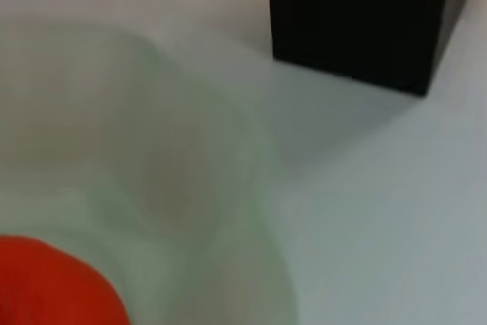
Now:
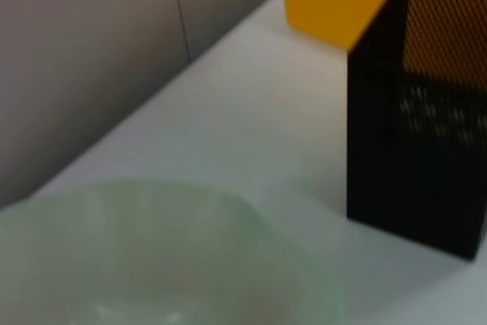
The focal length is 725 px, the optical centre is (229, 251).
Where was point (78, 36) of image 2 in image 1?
out of view
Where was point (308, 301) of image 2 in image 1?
[225, 154]
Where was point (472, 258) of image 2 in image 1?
[423, 94]
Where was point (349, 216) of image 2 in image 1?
[276, 56]
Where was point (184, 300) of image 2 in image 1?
[78, 170]
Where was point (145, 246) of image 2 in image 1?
[20, 104]
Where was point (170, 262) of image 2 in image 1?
[54, 122]
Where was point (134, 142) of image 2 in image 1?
out of view
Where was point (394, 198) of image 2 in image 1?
[327, 24]
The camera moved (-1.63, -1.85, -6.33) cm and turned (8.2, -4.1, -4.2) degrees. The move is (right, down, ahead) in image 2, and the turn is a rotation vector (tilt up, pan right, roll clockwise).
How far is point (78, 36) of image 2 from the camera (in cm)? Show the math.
In image 1: out of view, so can't triangulate
Estimated depth: about 45.4 cm
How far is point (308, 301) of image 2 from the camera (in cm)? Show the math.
In image 1: (225, 154)
Lens distortion: small
With the camera's turn undone = (225, 154) rotated by (-8.2, 4.1, 4.2) degrees = (280, 260)
Parallax in y = 260 - 301 = -41 px
Pixels from centre = 260 - 251 = 9 px
Depth = (focal length * move down - pixels from centre * move ahead) / parallax = (725 * (-1.85) - 9 * (-6.33)) / (-41) = (-1341.25 - (-56.97)) / (-41) = -1284.28 / (-41) = 31.3 cm
